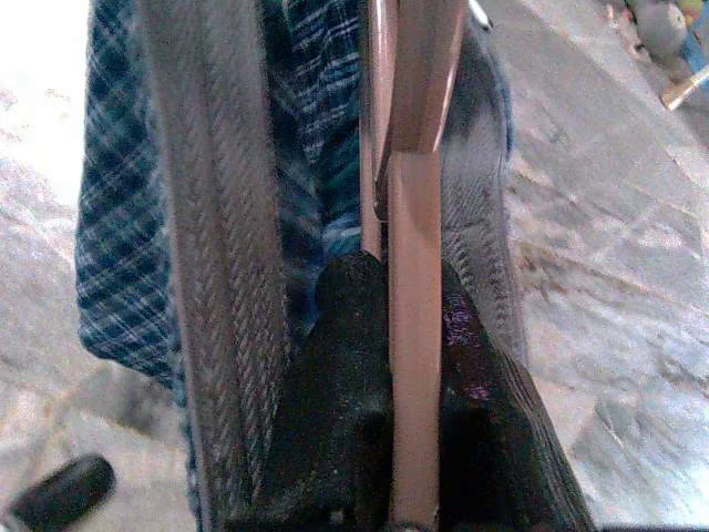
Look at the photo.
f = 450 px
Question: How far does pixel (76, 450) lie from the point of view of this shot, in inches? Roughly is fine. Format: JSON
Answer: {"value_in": 23}

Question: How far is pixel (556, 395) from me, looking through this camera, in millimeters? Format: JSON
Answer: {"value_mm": 935}

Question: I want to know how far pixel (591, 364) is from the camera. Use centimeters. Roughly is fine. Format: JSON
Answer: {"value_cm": 99}

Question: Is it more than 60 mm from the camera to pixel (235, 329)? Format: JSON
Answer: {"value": true}

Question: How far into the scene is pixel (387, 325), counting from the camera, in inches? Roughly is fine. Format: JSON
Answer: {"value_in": 3}

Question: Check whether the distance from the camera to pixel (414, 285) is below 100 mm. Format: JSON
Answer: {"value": true}

